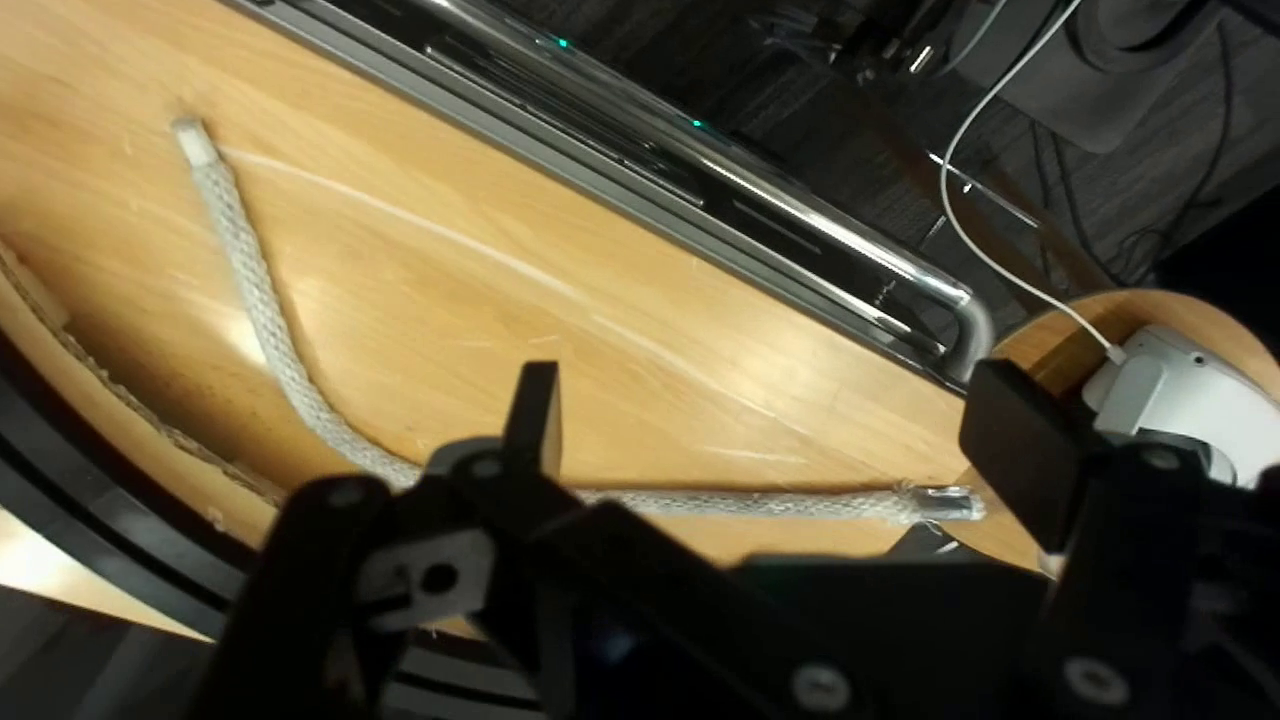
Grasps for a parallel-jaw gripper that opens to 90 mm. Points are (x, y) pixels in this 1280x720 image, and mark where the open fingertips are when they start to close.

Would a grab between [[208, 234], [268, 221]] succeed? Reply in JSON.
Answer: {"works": true}

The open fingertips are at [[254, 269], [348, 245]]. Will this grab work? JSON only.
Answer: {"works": false, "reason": "finger_hits_object"}

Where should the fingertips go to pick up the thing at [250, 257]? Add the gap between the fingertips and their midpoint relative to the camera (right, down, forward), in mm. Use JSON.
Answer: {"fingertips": [[206, 233], [269, 224]], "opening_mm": 36, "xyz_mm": [-227, -76, 412]}

